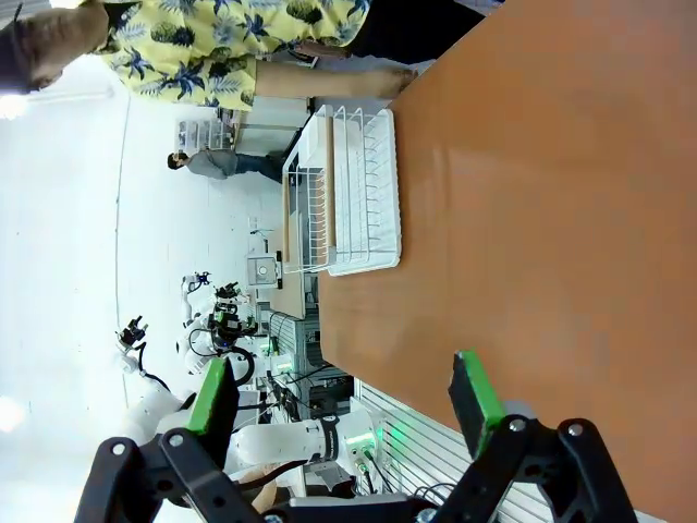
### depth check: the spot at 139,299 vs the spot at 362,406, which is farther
The spot at 139,299

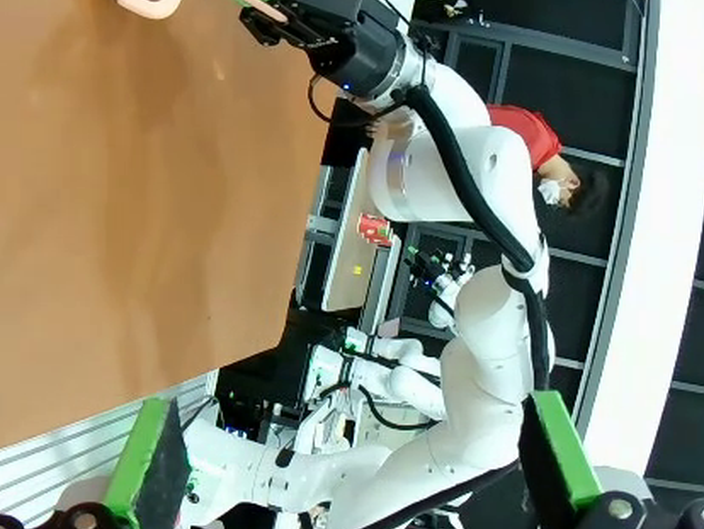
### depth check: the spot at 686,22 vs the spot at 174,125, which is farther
The spot at 686,22

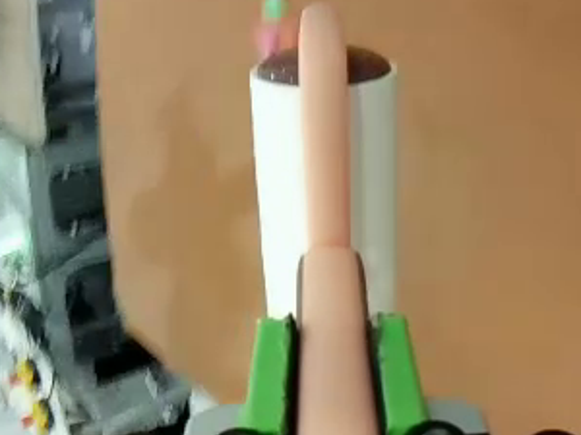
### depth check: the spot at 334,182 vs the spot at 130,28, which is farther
The spot at 130,28

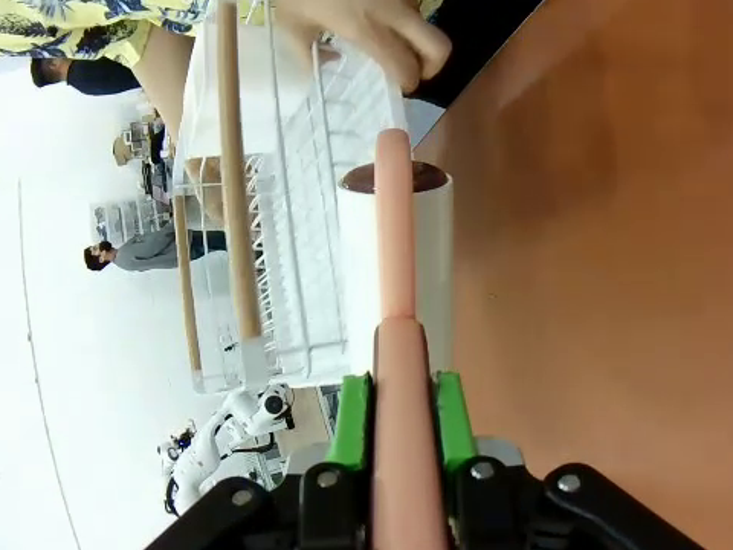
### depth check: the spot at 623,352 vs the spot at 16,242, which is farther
The spot at 16,242

